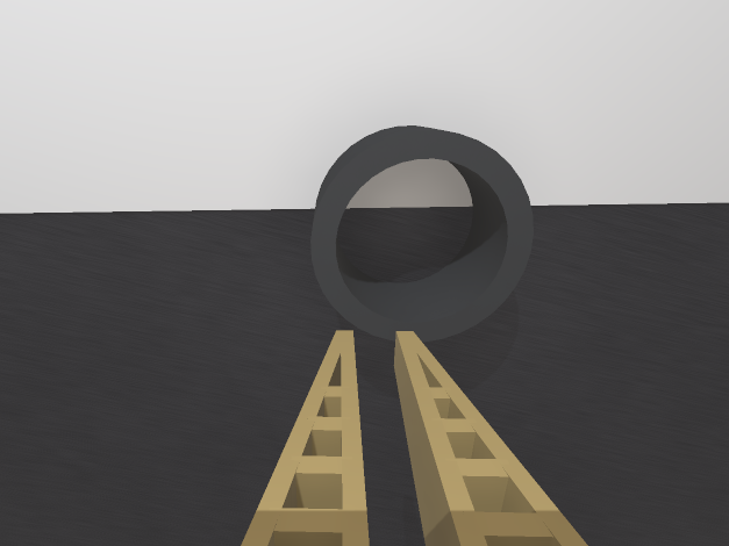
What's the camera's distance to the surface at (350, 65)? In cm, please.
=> That's 20.1 cm.
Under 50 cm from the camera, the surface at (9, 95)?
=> yes
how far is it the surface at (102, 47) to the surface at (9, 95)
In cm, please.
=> Roughly 5.5 cm in a straight line.
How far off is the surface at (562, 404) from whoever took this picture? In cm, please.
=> That's 29.0 cm.
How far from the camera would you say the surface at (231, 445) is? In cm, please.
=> It's about 28.3 cm away.
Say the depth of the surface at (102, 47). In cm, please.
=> The camera is 18.8 cm from the surface at (102, 47).
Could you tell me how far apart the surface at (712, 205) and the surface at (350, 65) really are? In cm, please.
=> I get 21.0 cm.
